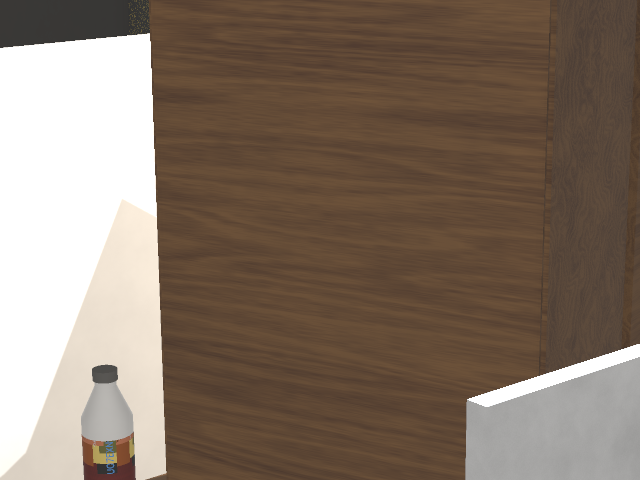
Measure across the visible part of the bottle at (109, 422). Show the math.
Real size ≈ 6.0 cm
Edges: (81, 424), (132, 421)
Apparent size = √((132 - 81)² + (424 - 421)²) = 51 px
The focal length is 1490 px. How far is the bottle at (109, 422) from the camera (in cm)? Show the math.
Distance from the camera = focal length · real size / apparent size = 1490 · 6.0 / 51 = 175.3 cm
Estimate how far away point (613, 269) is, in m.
1.502
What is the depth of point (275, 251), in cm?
146.0
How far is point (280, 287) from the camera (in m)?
1.467
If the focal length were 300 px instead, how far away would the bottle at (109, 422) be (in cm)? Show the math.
Distance from the camera = focal length · real size / apparent size = 300 · 6.0 / 51 = 35.3 cm
